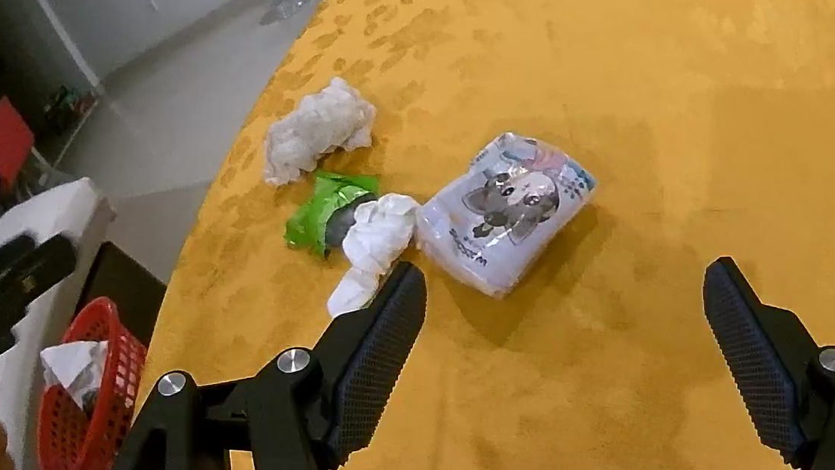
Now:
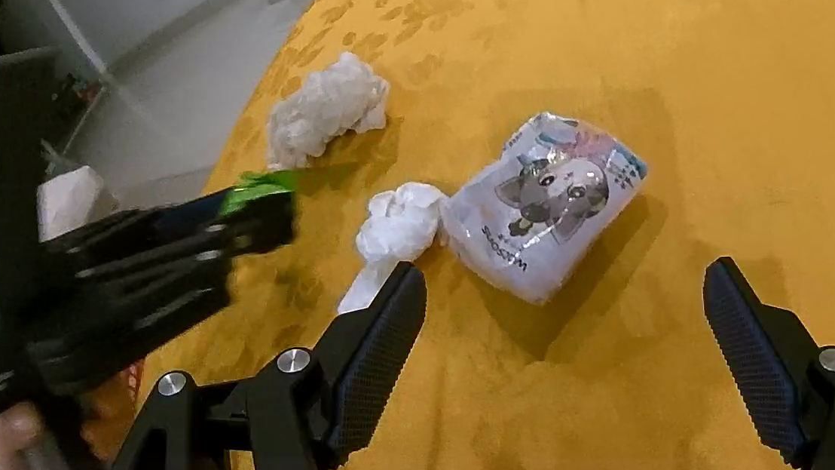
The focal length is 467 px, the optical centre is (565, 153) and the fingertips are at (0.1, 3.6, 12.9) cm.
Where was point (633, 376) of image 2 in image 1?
[589, 367]
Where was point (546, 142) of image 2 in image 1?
[509, 158]
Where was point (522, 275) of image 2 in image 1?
[482, 270]
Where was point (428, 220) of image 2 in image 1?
[404, 225]
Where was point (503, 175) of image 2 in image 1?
[469, 186]
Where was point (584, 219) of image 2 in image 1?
[537, 224]
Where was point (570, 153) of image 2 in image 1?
[529, 168]
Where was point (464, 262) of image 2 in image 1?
[437, 261]
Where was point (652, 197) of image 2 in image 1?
[601, 207]
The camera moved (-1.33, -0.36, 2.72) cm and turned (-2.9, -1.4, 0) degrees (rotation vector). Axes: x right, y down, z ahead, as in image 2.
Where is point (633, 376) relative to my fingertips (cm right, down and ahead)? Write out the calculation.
Match in image 1: (589, 367)
Lens distortion: too large to triangulate
Estimated depth ~ 15.0 cm
Right of the camera ~ 2.4 cm
Down from the camera ~ 7.9 cm
Offset = (right, down, depth) - fingertips = (2.4, 7.9, 15.0) - (0.1, 3.6, 12.9) = (2.3, 4.3, 2.1) cm
Between the fingers? no
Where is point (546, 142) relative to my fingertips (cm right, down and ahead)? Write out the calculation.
Match in image 1: (509, 158)
Lens distortion: small
With the camera's turn undone = (509, 158) rotated by (2.9, 1.4, 0) degrees = (521, 134)
Parallax in x = 521 - 546 = -25 px
Pixels from centre = 521 - 565 = -44 px
Depth = (focal length * move right - pixels from centre * move ahead) / parallax = (467 * (-1.33) - (-44) * 2.72) / (-25) = (-621.11 - (-119.68)) / (-25) = -501.43 / (-25) = 20.1 cm
Right of the camera = (x - centre x) * depth / focal length = (546 - 565) * 20.1 / 467 = -0.8 cm
Down from the camera = (y - centre y) * depth / focal length = (142 - 153) * 20.1 / 467 = -0.5 cm
Offset = (right, down, depth) - fingertips = (-0.8, -0.5, 20.1) - (0.1, 3.6, 12.9) = (-0.9, -4.1, 7.2) cm
Between the fingers? no
